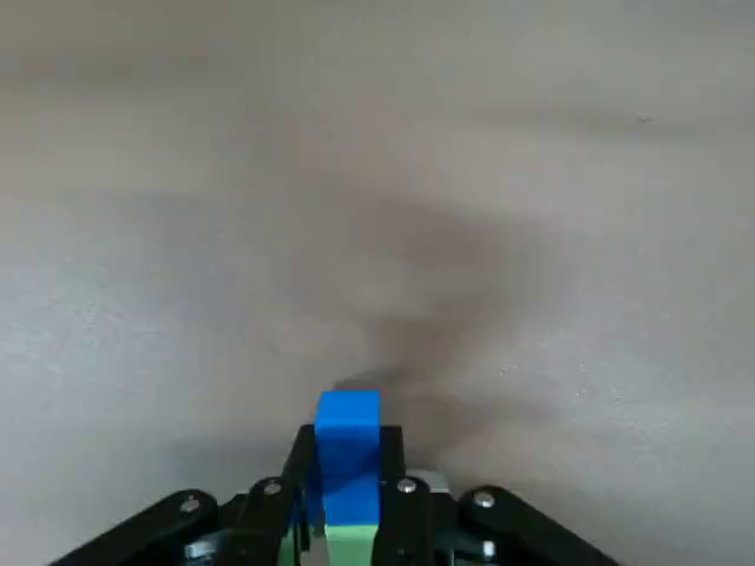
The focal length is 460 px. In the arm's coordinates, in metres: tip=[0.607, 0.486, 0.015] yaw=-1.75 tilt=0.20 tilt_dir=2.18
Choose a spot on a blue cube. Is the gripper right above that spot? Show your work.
Blue cube: at (348, 427)
Spot straight below the gripper: (354, 444)
Error right in the picture ≈ 0.002 m
Error up in the picture ≈ 0.018 m
Picture right, in the arm's axes = (cos(yaw), sin(yaw)) = (cos(-1.75), sin(-1.75)) = (-0.178, -0.984)
Picture up, in the arm's axes = (-sin(yaw), cos(yaw)) = (0.984, -0.178)
Move = error right × picture right + error up × picture up = 0.002 × (-0.178, -0.984) + 0.018 × (0.984, -0.178) = (0.017, -0.005) m
New position = tip + move = (0.607, 0.486) + (0.017, -0.005) = (0.624, 0.481) m
Length of the move = √(0.017² + (-0.005)²) = 0.018 m
Lined up (within 0.02 m)? 0.018 < 0.02, so yes
